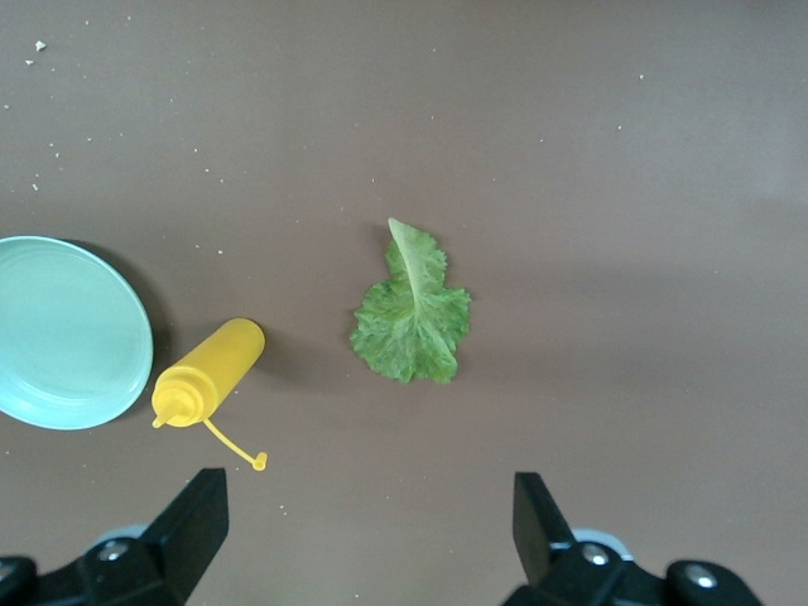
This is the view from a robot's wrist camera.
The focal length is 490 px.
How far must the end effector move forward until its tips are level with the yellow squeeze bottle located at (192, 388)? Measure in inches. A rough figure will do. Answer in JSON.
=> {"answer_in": 7}
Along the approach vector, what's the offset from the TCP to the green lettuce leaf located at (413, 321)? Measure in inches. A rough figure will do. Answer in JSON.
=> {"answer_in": 12}
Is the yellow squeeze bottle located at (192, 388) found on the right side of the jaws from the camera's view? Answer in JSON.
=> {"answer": false}
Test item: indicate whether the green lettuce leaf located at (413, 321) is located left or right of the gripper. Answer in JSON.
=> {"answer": "right"}
